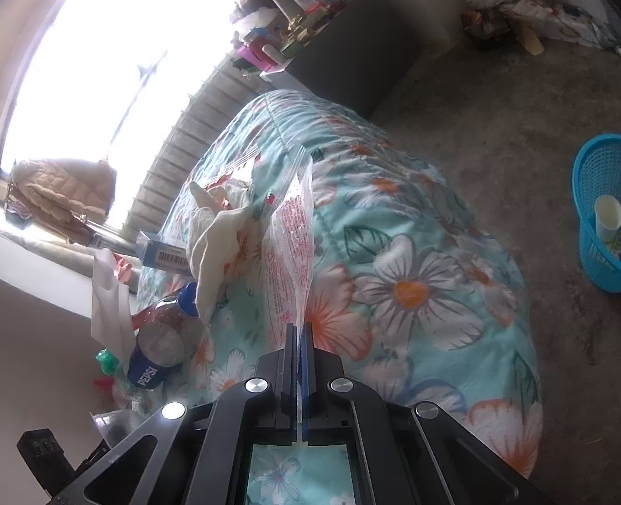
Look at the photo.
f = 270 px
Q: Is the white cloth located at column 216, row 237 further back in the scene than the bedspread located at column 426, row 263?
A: yes
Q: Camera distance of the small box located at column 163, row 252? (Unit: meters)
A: 0.273
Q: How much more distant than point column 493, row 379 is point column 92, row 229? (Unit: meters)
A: 1.460
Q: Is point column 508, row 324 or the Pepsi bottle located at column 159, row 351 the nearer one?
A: point column 508, row 324
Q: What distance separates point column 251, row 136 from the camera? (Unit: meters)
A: 0.323
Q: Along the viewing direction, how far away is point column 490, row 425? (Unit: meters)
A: 0.078
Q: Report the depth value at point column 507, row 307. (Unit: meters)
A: 0.120
